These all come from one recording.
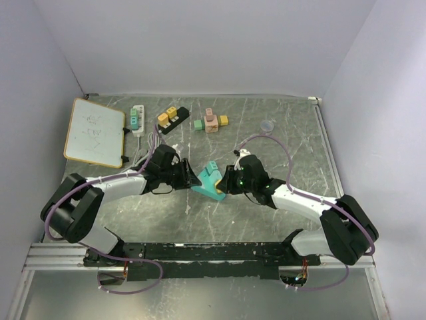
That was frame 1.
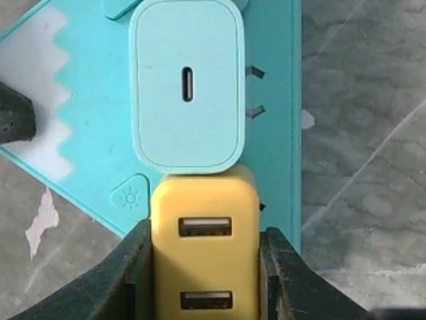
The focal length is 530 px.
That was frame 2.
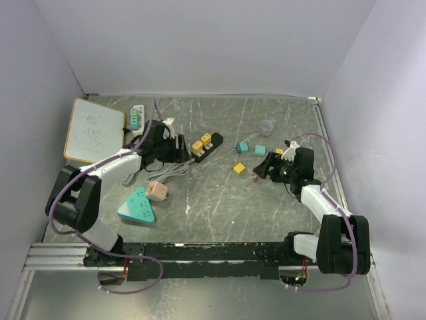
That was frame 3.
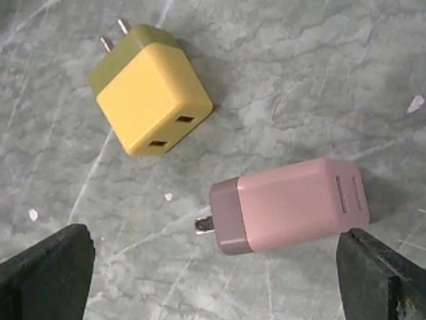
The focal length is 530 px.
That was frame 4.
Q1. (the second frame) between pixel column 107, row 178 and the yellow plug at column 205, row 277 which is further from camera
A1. pixel column 107, row 178

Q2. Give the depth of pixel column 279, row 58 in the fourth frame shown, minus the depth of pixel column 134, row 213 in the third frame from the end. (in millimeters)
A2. 49

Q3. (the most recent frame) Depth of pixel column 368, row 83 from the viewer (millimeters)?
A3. 198

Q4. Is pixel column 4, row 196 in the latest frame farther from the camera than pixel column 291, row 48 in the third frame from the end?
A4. Yes

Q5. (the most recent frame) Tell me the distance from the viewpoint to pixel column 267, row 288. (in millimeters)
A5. 218

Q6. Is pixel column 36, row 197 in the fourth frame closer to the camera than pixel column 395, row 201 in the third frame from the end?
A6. No

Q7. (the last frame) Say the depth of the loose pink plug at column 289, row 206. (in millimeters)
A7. 169

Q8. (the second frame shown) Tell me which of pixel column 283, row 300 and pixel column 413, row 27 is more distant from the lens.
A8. pixel column 413, row 27

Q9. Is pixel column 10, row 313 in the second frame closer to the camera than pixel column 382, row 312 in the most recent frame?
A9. No

